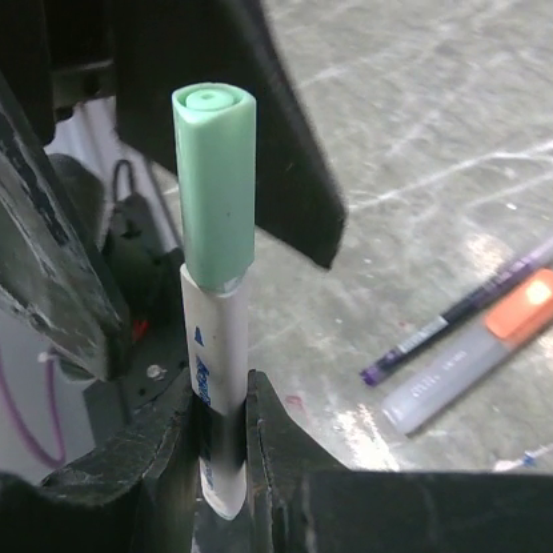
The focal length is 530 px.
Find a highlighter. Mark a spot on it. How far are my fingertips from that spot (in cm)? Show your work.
Where the fingertips would meet: at (223, 382), depth ≈ 14.9 cm
Highlighter: at (544, 296), depth ≈ 26.8 cm
Ahead = object depth - fingertip depth = 26.8 - 14.9 = 11.9 cm
Right of the fingertips ≈ 16.1 cm
Down from the fingertips ≈ -2.9 cm
Total distance = sqrt(ahead^2 + right^2 + down^2) = sqrt(11.9^2 + 16.1^2 + (-2.9)^2) = 20.2 cm
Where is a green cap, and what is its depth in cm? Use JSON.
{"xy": [212, 113], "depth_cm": 7.0}
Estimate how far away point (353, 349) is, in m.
0.331
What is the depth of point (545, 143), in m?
0.311
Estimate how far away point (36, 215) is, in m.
0.069
